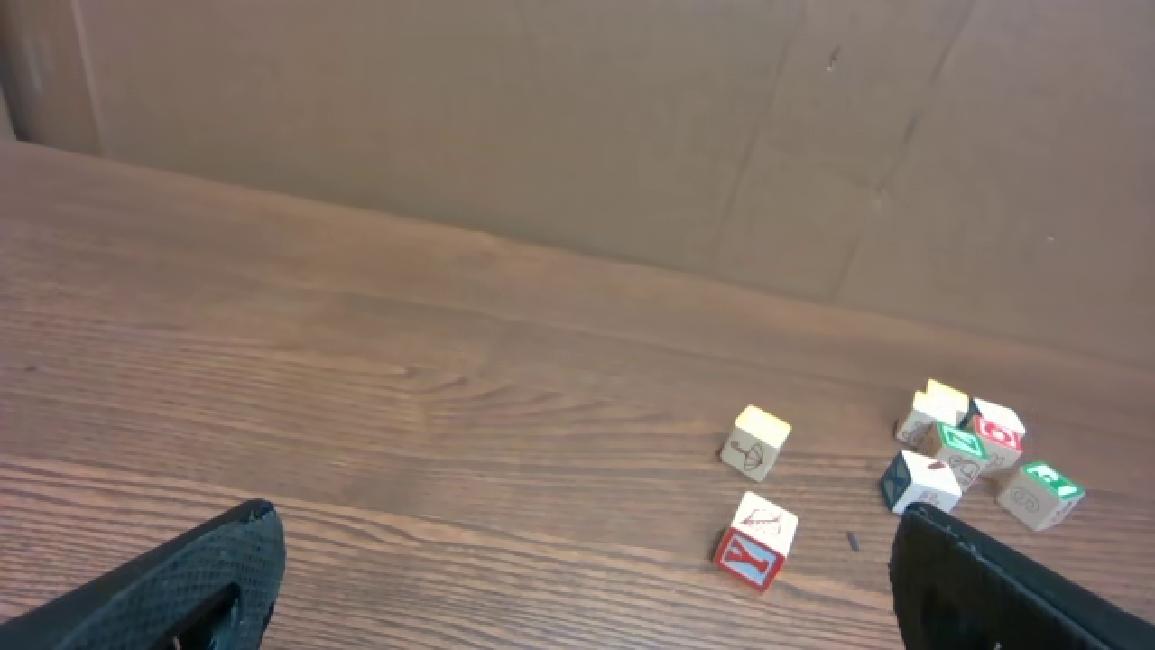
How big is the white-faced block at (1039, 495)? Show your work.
Real size ≈ 3.7 cm
Edge pixels: (1021, 519), (1057, 474)
Size in pixels = √((1057 − 1021)² + (519 − 474)²) = 58 px
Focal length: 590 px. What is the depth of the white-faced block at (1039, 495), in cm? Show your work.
Distance = focal length × real size / size in pixels = 590 × 3.7 / 58 = 37.6 cm
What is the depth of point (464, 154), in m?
0.559
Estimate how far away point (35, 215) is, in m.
0.458
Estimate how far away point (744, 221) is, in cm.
59.1
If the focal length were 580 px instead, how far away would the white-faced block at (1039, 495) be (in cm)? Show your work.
Distance = focal length × real size / size in pixels = 580 × 3.7 / 58 = 37.0 cm
